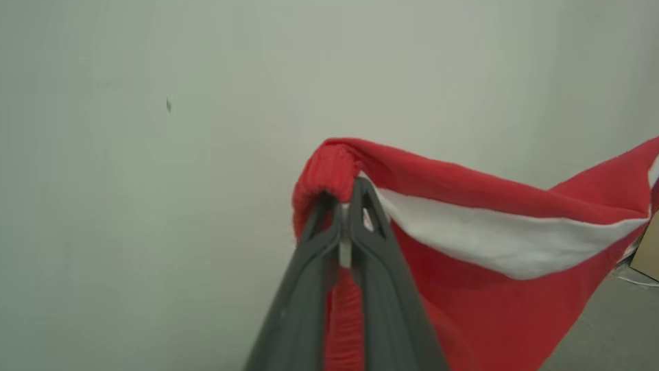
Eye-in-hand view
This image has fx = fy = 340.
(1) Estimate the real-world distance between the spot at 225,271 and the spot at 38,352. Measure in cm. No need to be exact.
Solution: It's about 16cm.
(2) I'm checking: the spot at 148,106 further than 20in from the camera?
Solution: No.
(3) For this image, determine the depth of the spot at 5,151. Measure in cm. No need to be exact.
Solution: Approximately 22cm.
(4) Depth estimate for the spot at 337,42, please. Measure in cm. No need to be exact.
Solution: 31cm, roughly.
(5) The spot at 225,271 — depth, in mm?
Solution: Roughly 344mm from the viewpoint.
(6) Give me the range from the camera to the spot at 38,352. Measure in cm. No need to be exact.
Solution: It's about 28cm away.
